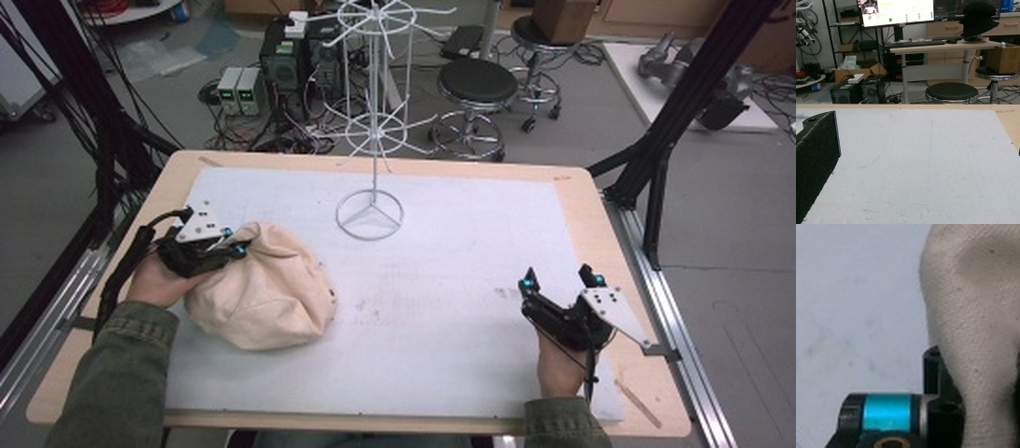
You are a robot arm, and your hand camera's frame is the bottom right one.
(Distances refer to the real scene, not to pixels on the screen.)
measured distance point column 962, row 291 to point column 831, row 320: 0.142 m
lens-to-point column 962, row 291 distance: 0.128 m
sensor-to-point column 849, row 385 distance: 0.226 m
